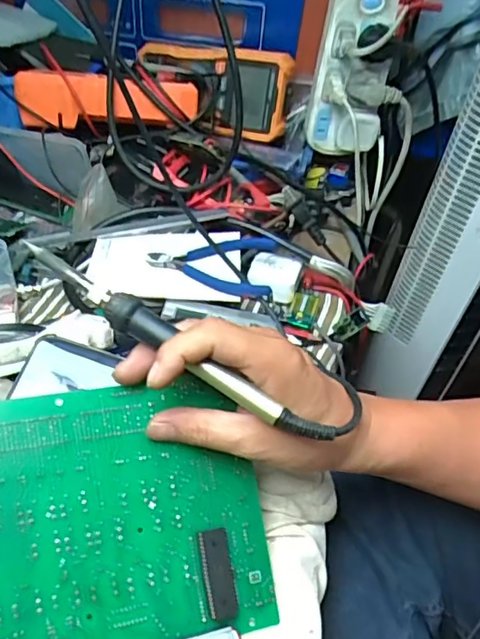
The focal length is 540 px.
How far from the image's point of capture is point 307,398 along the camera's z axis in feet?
0.997

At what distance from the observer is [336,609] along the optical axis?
0.376 m

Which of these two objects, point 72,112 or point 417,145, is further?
point 417,145

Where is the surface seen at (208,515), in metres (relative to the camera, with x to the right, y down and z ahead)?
(-0.019, 0.121, 0.320)

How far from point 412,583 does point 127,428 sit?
235mm

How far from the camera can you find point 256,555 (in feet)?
1.065

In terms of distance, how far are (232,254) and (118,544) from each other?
310mm

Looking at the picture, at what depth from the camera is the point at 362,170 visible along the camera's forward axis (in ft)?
2.261

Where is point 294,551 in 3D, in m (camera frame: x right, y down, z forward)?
(0.036, 0.153, 0.347)

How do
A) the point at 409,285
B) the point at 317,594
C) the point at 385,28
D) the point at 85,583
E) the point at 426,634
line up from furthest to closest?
the point at 409,285
the point at 385,28
the point at 426,634
the point at 317,594
the point at 85,583

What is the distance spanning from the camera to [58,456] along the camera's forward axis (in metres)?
0.297

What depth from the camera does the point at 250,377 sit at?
29.8 centimetres

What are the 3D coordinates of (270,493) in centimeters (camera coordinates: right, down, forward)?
(2.1, 12.0, 36.4)

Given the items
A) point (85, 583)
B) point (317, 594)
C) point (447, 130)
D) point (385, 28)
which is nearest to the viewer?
point (85, 583)

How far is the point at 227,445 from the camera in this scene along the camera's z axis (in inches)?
12.15

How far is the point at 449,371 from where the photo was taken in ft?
2.696

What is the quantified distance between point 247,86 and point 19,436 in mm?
468

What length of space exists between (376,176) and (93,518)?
0.570 metres

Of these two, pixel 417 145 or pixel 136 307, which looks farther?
pixel 417 145

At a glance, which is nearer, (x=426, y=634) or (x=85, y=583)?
(x=85, y=583)

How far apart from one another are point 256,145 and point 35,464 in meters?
0.463

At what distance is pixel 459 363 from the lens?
824 millimetres

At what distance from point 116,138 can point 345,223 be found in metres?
0.261
